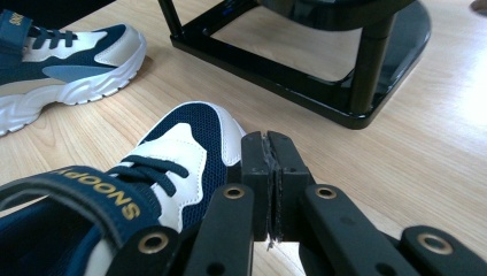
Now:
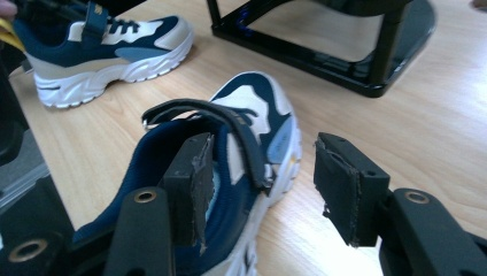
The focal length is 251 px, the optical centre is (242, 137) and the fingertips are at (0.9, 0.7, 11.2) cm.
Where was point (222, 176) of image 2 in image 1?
out of view
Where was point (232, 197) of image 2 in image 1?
out of view
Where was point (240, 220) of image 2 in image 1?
out of view
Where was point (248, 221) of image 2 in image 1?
out of view
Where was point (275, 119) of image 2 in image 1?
[215, 175]
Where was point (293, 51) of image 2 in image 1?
[262, 67]
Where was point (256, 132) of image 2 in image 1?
[178, 205]
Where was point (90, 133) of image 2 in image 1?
[9, 173]
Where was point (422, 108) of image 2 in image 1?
[415, 144]
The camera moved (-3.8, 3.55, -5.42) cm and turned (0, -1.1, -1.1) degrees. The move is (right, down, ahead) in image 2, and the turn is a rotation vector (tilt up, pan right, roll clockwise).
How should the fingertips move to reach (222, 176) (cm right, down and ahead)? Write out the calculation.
Match in image 1: out of view, so can't triangulate
Depth by eye ≈ 12.5 cm
Right of the camera = (x - centre x) × depth / focal length = (222 - 242) × 12.5 / 251 = -1.0 cm
Down from the camera = (y - centre y) × depth / focal length = (176 - 137) × 12.5 / 251 = 1.9 cm
From the fingertips = (right, down, depth) - fingertips = (-1.0, 1.9, 12.5) - (0.9, 0.7, 11.2) = (-1.9, 1.2, 1.3) cm
Between the fingers? maybe
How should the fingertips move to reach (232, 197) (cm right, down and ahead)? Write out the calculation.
Match in image 1: out of view, so can't triangulate
Depth by eye ≈ 12.4 cm
Right of the camera = (x - centre x) × depth / focal length = (232 - 242) × 12.4 / 251 = -0.5 cm
Down from the camera = (y - centre y) × depth / focal length = (197 - 137) × 12.4 / 251 = 3.0 cm
From the fingertips = (right, down, depth) - fingertips = (-0.5, 3.0, 12.4) - (0.9, 0.7, 11.2) = (-1.4, 2.3, 1.2) cm
Between the fingers? no
